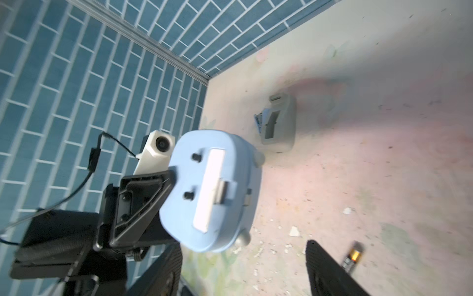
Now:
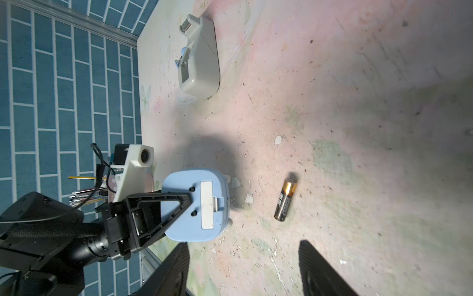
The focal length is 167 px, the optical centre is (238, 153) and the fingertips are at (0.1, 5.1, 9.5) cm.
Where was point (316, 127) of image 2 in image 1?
[387, 213]
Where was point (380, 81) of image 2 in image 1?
[452, 198]
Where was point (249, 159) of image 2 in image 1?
[313, 216]
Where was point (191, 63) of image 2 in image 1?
[277, 126]
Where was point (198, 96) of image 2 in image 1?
[270, 148]
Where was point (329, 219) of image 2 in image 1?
[392, 294]
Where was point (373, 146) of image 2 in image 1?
[441, 246]
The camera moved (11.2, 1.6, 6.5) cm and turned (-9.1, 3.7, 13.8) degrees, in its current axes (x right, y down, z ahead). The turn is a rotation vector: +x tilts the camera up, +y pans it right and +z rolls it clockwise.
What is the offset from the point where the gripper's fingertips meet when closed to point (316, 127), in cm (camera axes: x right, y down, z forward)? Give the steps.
Match in image 1: (387, 213)
Lens distortion: small
Without the rotation = (387, 213) rotated by (9.1, -3.7, -13.8) degrees = (371, 150)
Shift in x = 371 - 316 = 55 px
Pixels from centre = 371 - 238 = 133 px
Depth = (focal length × move right - pixels from centre × move ahead) / shift = (167 × 11.2 - 133 × 6.5) / 55 = (1870.4 - 864.5) / 55 = 1005.9 / 55 = 18.3 cm
Right of the camera ≈ 8.5 cm
Down from the camera ≈ -2.6 cm
Offset = (right, down, depth) - fingertips = (8.5, -2.6, 18.3) - (0.1, 5.1, 9.5) = (8.4, -7.7, 8.8) cm
Between the fingers? no
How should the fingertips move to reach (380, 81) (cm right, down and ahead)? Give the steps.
Match in image 1: (452, 198)
Lens distortion: small
Without the rotation = (452, 198) rotated by (9.1, -3.7, -13.8) degrees = (426, 122)
Shift in x = 426 - 380 = 46 px
Pixels from centre = 426 - 238 = 188 px
Depth = (focal length × move right - pixels from centre × move ahead) / shift = (167 × 11.2 - 188 × 6.5) / 46 = (1870.4 - 1222) / 46 = 648.4 / 46 = 14.1 cm
Right of the camera ≈ 12.1 cm
Down from the camera ≈ -5.8 cm
Offset = (right, down, depth) - fingertips = (12.1, -5.8, 14.1) - (0.1, 5.1, 9.5) = (12.0, -10.9, 4.6) cm
Between the fingers? no
